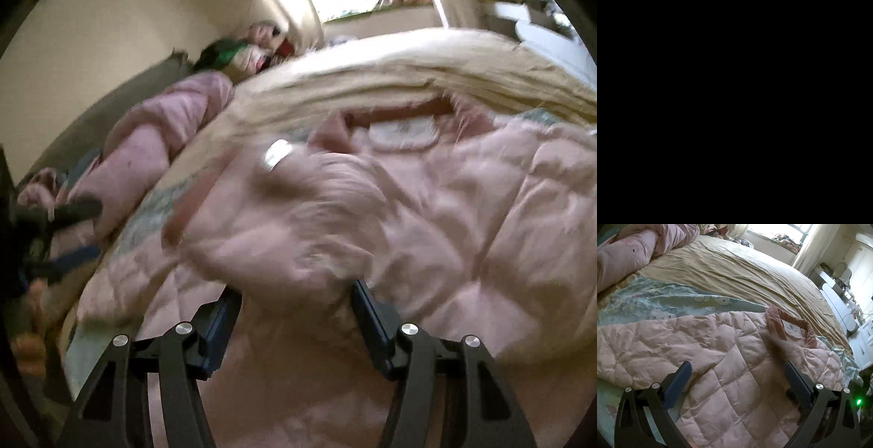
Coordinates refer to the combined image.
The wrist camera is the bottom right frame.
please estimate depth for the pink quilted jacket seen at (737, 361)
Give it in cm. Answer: About 22.8 cm
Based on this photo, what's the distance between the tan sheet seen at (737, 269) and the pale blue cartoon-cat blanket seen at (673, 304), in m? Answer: About 0.423 m
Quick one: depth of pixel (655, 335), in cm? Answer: About 19.8 cm
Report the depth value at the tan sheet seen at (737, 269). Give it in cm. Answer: About 55.1 cm
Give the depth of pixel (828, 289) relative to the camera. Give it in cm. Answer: About 139.0 cm
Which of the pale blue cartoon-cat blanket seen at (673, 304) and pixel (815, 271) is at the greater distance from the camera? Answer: Pixel (815, 271)
